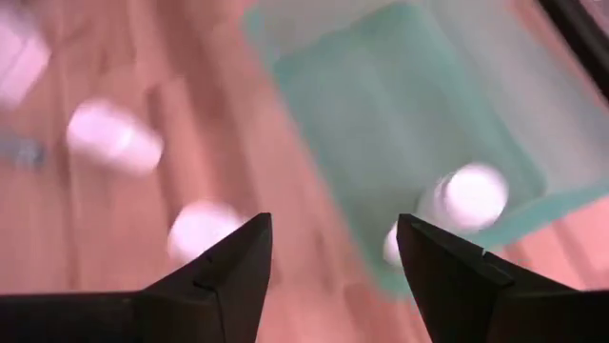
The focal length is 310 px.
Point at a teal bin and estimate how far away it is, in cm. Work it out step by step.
Location: (425, 90)
Edge pixels: (315, 159), (538, 43)
Apparent size = sqrt((538 - 315)**2 + (159 - 43)**2) = 251 px
Real size ~ 24.2 cm
Distance = focal length * real size / apparent size = 310 * 24.2 / 251 = 29.9 cm
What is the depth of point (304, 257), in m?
0.26
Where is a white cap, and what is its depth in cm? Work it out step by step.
Location: (474, 199)
Edge pixels: (453, 174), (497, 218)
Apparent size = sqrt((497 - 453)**2 + (218 - 174)**2) = 62 px
Real size ~ 3.8 cm
Distance = focal length * real size / apparent size = 310 * 3.8 / 62 = 19.0 cm
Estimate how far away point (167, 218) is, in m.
0.29
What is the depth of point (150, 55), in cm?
34.5
